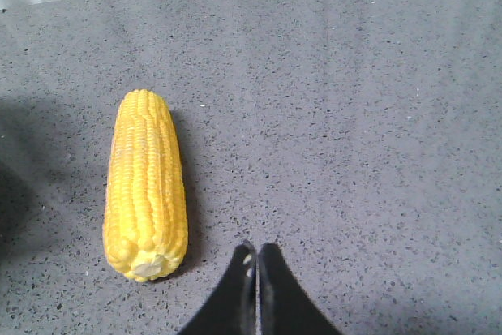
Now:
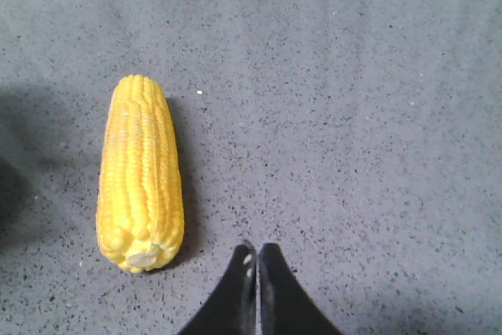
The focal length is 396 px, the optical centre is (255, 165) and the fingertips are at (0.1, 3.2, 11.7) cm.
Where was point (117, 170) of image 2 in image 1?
[123, 183]
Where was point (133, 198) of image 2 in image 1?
[139, 210]
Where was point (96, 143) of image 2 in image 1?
[102, 155]
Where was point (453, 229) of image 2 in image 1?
[448, 240]
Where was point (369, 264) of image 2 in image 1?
[366, 273]
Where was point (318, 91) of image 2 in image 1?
[317, 104]
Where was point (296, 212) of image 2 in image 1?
[296, 222]
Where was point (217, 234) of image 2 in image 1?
[220, 245]
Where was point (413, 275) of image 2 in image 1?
[409, 284]
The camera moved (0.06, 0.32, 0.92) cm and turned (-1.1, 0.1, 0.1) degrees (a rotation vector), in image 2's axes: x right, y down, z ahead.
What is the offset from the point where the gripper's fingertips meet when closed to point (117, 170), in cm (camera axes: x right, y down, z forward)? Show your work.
Same point in image 1: (123, 183)
Lens distortion: small
With the camera's turn undone = (123, 183) rotated by (1.1, -0.1, -0.1) degrees = (122, 176)
Disparity in y = 176 - 170 = 6 px, too small to triangulate
Depth by eye ≈ 24.0 cm
Right of the camera = (x - centre x) × depth / focal length = (117 - 255) × 24.0 / 396 = -8.4 cm
Down from the camera = (y - centre y) × depth / focal length = (170 - 165) × 24.0 / 396 = 0.3 cm
Offset = (right, down, depth) - fingertips = (-8.4, 0.3, 24.0) - (0.1, 3.2, 11.7) = (-8.5, -2.9, 12.3) cm
Between the fingers? no
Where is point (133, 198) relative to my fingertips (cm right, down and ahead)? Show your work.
Same point in image 1: (139, 210)
Lens distortion: small
With the camera's turn undone = (139, 210) rotated by (1.1, -0.1, -0.1) degrees = (139, 203)
Disparity in x = 139 - 133 = 6 px, too small to triangulate
Depth by eye ≈ 22.6 cm
Right of the camera = (x - centre x) × depth / focal length = (133 - 255) × 22.6 / 396 = -7.0 cm
Down from the camera = (y - centre y) × depth / focal length = (198 - 165) × 22.6 / 396 = 1.9 cm
Offset = (right, down, depth) - fingertips = (-7.0, 1.9, 22.6) - (0.1, 3.2, 11.7) = (-7.1, -1.3, 10.9) cm
Between the fingers? no
